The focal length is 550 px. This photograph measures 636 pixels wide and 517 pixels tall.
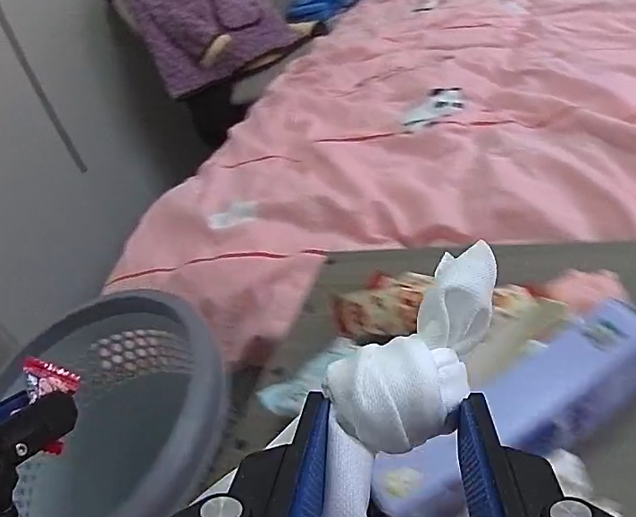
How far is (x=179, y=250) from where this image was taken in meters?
0.72

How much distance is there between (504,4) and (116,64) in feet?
3.98

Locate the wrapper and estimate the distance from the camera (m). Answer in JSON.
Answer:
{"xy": [48, 376], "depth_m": 0.226}

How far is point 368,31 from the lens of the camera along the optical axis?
4.113 feet

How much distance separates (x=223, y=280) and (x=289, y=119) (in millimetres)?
411

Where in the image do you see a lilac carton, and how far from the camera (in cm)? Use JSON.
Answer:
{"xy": [537, 397], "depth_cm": 22.4}

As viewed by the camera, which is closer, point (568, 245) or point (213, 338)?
point (568, 245)

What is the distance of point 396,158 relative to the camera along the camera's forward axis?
678 millimetres

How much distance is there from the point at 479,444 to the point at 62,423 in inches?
7.31

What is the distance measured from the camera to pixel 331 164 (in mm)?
703

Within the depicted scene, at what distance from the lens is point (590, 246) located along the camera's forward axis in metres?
0.34

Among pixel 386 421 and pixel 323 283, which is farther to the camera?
pixel 323 283

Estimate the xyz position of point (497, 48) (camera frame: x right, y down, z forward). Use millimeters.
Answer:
(305, -371, 874)

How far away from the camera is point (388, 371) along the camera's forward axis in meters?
0.12

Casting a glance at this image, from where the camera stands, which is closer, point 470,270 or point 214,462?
point 470,270

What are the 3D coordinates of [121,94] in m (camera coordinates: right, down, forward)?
(-0.655, -0.531, 1.663)

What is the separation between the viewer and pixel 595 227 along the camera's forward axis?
46.5 centimetres

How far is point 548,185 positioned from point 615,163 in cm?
8.0

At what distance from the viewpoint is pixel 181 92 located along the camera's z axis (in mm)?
1491

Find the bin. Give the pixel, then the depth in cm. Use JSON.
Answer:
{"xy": [154, 413], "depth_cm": 52.4}

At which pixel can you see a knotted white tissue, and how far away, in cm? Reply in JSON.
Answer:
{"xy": [396, 397], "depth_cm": 11.8}
